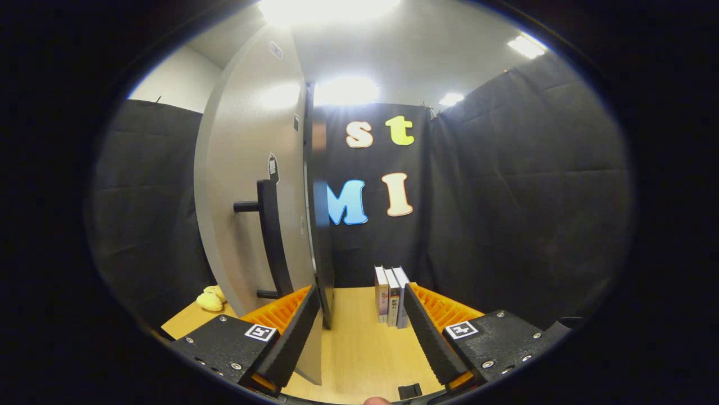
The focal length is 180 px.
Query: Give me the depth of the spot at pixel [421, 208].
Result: 1104 mm
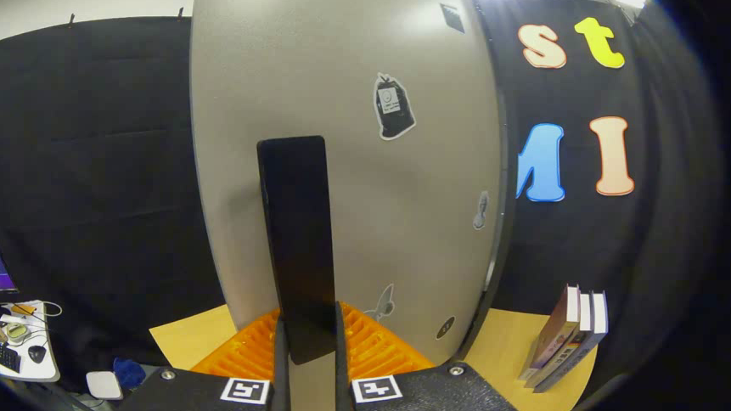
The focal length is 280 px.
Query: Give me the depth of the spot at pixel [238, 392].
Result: 60 mm
